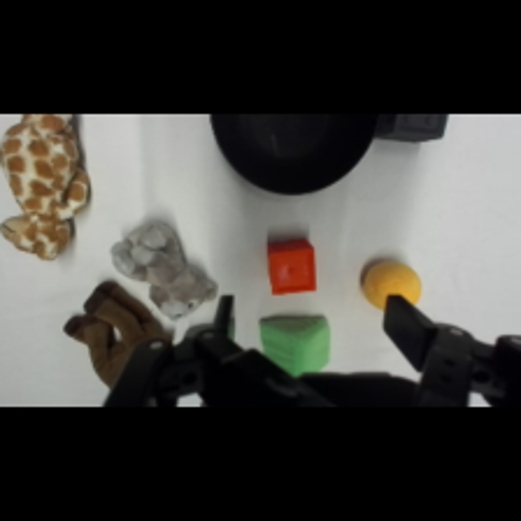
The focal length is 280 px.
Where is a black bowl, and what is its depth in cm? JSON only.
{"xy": [294, 150], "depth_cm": 35.8}
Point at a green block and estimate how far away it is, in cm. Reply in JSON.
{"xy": [296, 343], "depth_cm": 39.3}
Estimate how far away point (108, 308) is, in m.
0.371
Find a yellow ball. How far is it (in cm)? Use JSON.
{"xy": [389, 282], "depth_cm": 36.2}
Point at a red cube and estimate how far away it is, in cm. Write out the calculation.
Pixel: (291, 266)
Opposite edges: (268, 267), (312, 262)
Size in pixels = √((312 − 268)² + (267 − 262)²) = 44 px
Real size ≈ 5.5 cm
Distance = focal length × real size ÷ size in pixels = 280 × 5.5 ÷ 44 = 35.0 cm
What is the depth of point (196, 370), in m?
0.103
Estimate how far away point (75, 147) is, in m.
0.336
